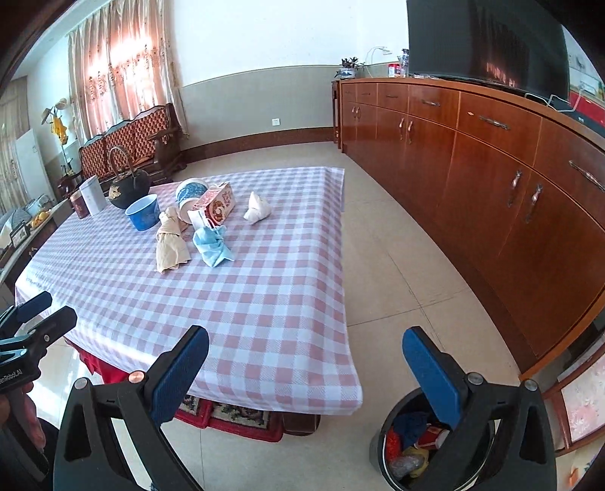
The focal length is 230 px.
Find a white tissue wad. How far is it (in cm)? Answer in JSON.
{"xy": [259, 208], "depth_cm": 36.4}
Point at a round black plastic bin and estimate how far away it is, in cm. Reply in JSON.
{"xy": [414, 401], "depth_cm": 36.6}
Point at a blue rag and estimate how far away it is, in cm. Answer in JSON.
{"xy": [208, 241], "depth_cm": 29.7}
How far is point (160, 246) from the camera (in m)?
0.308
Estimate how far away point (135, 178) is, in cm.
48.0
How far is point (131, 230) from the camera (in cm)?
42.4
